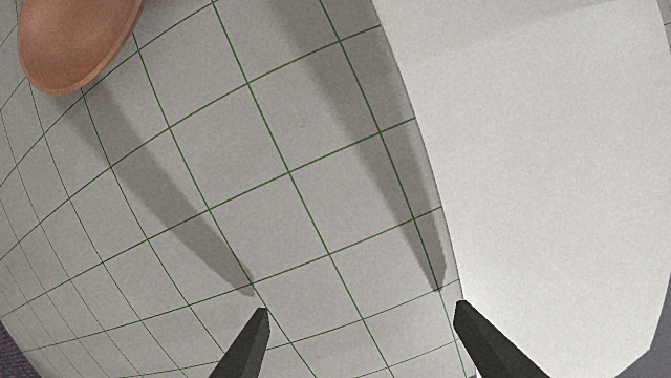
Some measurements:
What depth would a depth sensor at the camera report for pixel (23, 252) in centimeters?
=> ~14.9 cm.
The bowl at pixel (72, 40): more than 7 cm from the lens or not?
=> Yes.
How far is pixel (479, 301) from the bowl at pixel (72, 40) in centimeters?
=> ~26.8 cm.
Let me know the depth of pixel (527, 144). Use centimeters.
=> ~13.4 cm.
Find out if pixel (82, 228) is farther than 7 cm from the camera
=> Yes.
